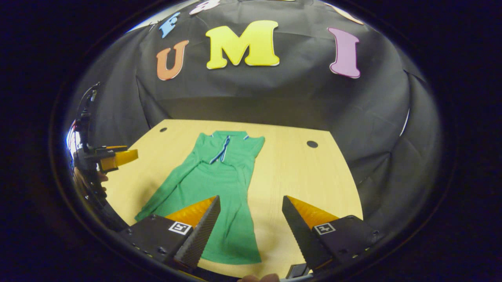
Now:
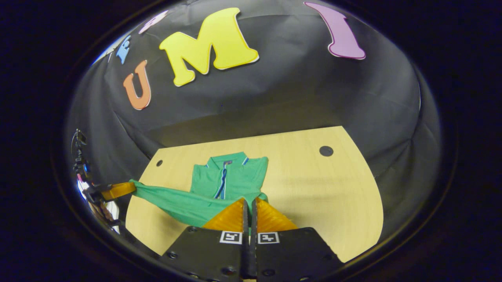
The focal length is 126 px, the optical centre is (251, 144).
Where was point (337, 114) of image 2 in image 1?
[326, 120]
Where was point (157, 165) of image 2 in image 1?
[160, 131]
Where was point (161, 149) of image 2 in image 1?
[167, 119]
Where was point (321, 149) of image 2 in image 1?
[308, 142]
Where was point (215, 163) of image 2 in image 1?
[219, 135]
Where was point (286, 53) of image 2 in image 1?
[299, 64]
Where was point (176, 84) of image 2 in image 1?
[208, 67]
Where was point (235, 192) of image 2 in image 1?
[233, 157]
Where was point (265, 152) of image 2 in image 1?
[263, 135]
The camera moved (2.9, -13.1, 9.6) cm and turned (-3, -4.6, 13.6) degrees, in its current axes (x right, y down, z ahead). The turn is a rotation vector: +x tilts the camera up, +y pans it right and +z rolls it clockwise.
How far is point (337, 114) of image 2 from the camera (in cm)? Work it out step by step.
Same point in image 1: (326, 120)
Lens distortion: too large to triangulate
Depth by eye ≈ 41.4 cm
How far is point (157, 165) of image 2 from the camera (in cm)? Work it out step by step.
Same point in image 1: (160, 131)
Lens distortion: too large to triangulate
Depth by eye ≈ 57.8 cm
